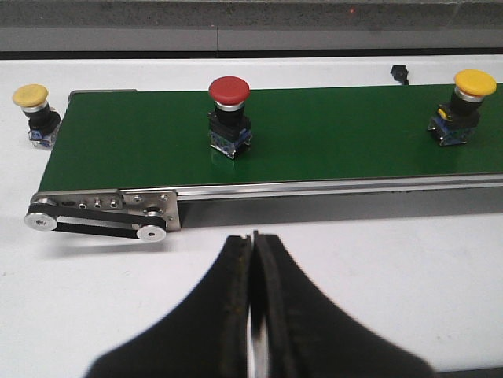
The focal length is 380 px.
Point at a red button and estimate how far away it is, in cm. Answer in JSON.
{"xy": [228, 90], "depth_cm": 35.1}
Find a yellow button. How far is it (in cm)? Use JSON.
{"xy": [474, 82], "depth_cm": 37.2}
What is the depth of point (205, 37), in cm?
61.7
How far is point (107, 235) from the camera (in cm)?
37.9
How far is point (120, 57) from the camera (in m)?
0.635
